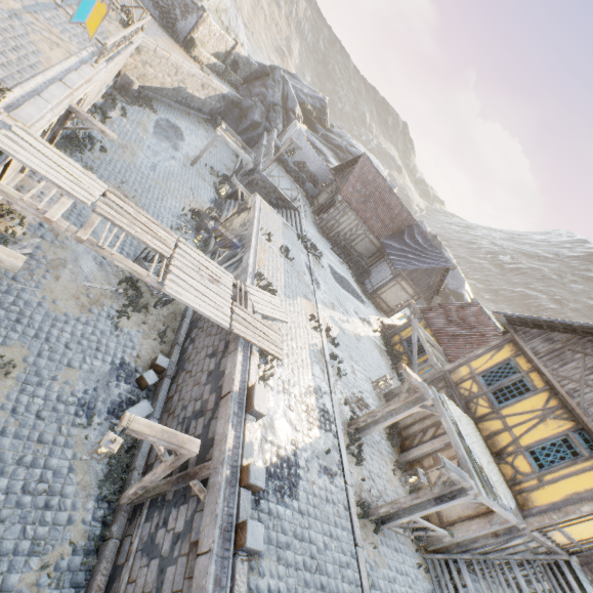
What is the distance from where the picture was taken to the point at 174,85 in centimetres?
2483

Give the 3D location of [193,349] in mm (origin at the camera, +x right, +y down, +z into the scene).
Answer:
(-3458, 1771, 10906)

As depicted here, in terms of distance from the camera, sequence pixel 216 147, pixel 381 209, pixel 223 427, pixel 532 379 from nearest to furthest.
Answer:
pixel 223 427 < pixel 532 379 < pixel 381 209 < pixel 216 147

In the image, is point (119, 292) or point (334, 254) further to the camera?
point (334, 254)

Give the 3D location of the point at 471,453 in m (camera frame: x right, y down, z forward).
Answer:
(5.04, 4.51, 9.49)

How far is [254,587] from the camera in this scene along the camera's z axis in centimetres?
557

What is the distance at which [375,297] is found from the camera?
25.0 meters

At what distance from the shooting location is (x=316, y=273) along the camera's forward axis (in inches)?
733

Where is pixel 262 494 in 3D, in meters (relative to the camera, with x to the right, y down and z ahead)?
(-0.71, 4.12, 6.83)

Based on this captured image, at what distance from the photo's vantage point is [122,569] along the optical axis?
6.40m

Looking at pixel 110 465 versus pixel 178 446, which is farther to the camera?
pixel 110 465

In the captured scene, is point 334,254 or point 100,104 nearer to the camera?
point 100,104

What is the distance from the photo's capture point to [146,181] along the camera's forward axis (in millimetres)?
16872

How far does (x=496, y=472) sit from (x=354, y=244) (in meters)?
19.5

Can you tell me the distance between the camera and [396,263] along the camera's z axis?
77.6 ft

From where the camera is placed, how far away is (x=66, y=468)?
727 centimetres

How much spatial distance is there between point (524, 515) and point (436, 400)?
3.95 m

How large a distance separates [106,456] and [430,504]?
7865 millimetres

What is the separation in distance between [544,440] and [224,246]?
42.4ft

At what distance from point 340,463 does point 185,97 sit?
29.4 m

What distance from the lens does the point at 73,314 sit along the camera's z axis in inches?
375

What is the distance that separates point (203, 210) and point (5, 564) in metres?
17.3

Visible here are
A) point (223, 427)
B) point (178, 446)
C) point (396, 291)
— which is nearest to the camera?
point (178, 446)
